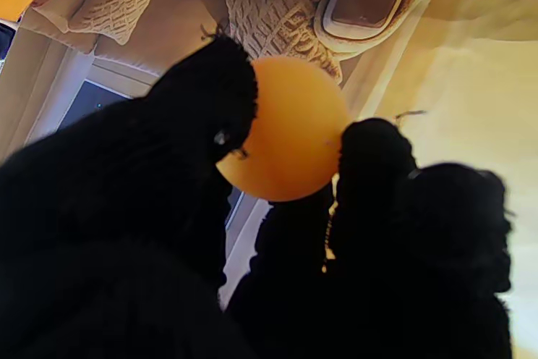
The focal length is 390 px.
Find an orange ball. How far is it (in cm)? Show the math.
Position in the image: (285, 167)
Edge pixels: (266, 199), (312, 64)
Span in pixels = √((312 − 266)² + (199 − 64)²) = 143 px
True span ≈ 4.2 cm
Depth = focal length × true span / span in pixels = 390 × 4.2 / 143 = 11.5 cm
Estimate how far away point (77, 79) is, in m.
0.88
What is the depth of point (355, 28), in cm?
55.9
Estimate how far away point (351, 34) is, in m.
0.56
